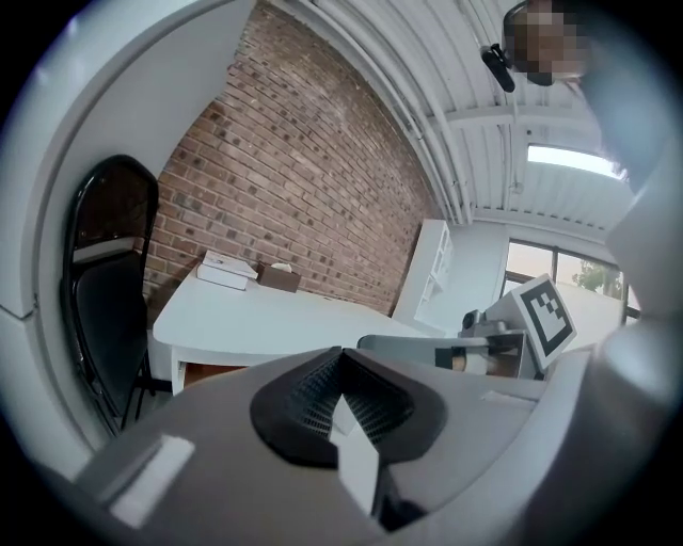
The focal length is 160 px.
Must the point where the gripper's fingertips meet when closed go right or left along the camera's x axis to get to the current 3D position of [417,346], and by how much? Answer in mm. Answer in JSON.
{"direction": "right", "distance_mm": 50}

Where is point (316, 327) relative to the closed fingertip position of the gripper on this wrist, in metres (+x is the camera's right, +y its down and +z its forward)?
(-0.085, 0.124, 0.371)

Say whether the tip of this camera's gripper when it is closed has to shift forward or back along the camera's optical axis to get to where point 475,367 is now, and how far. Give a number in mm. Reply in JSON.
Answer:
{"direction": "back", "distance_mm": 23}

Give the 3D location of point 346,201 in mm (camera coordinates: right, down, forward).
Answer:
(36, -492, 1074)

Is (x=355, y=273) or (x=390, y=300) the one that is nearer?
(x=355, y=273)

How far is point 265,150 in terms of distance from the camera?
26.06 inches

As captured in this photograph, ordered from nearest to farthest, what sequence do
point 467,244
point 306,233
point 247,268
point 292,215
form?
point 247,268
point 292,215
point 306,233
point 467,244

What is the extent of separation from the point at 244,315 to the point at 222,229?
1.708 ft

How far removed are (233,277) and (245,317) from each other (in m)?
0.21

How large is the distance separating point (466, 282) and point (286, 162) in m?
2.94

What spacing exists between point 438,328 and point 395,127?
2074 millimetres

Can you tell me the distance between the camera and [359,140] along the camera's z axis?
1.01 metres

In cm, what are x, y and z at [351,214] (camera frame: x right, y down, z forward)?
(7.6, -41.1, 113.5)

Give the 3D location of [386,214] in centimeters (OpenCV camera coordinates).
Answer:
(42.2, -52.0, 141.1)

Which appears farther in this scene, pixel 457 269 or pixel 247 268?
pixel 457 269

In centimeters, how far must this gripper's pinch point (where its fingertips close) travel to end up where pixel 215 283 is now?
53.9

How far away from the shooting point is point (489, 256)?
2.15 meters

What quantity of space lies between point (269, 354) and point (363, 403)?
0.783 feet

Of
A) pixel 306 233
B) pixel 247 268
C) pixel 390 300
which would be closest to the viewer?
pixel 247 268

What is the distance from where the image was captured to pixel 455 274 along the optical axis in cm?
242.2

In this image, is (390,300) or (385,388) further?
(390,300)

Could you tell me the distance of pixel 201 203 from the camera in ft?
1.79

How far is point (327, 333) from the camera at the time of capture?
46.6 centimetres

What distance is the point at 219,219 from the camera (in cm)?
61.9

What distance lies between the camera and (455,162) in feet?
4.62

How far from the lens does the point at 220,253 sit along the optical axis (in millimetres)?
655

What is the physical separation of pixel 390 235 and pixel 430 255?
0.57 meters
